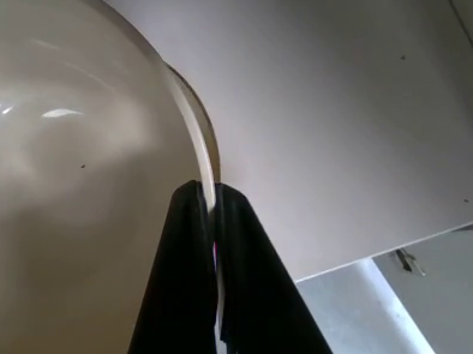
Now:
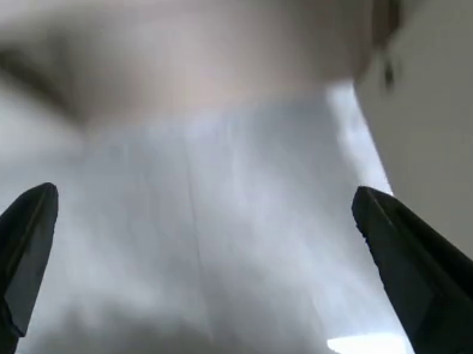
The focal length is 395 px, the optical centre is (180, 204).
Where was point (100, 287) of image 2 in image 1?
out of view
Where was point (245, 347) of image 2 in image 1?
out of view
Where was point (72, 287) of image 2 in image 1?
out of view
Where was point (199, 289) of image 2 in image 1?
out of view
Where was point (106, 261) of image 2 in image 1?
out of view
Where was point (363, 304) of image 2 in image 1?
out of view
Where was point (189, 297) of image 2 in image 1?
out of view
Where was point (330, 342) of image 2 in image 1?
out of view
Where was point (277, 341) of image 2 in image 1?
out of view
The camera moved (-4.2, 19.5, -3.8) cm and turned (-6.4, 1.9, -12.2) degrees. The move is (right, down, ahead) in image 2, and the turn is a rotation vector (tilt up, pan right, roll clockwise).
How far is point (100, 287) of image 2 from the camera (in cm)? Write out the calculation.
In image 1: out of view, so can't triangulate
Depth ≈ 71.3 cm
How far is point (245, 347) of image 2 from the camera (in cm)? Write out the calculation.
In image 1: out of view, so can't triangulate
Depth ≈ 66.8 cm
